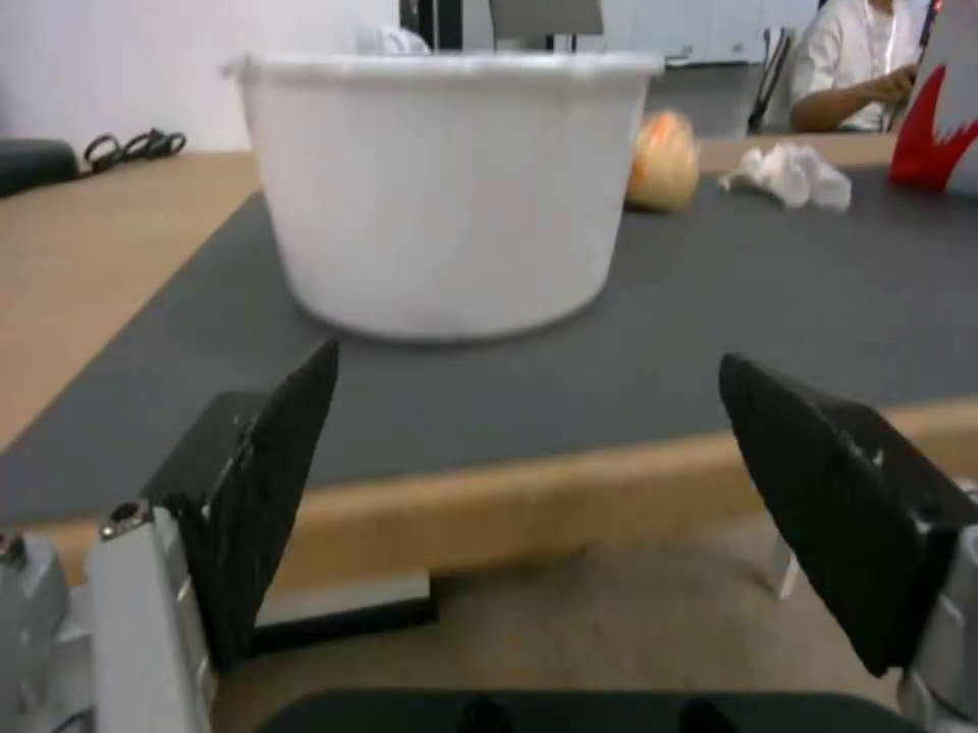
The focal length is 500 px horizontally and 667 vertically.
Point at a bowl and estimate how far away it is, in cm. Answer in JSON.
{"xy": [438, 193], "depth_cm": 18.5}
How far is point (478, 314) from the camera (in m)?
0.211
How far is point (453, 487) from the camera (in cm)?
15.5
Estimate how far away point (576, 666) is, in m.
0.989
